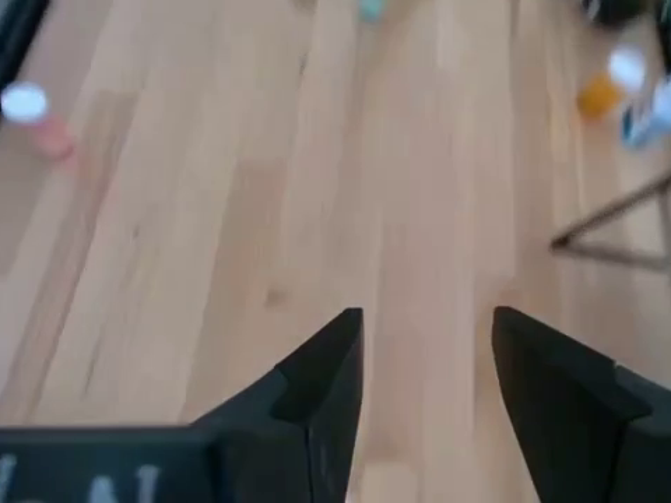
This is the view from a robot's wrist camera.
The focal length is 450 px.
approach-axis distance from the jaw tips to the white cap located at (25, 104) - 237 millimeters
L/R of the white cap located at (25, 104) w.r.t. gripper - left
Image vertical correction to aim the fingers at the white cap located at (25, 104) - up
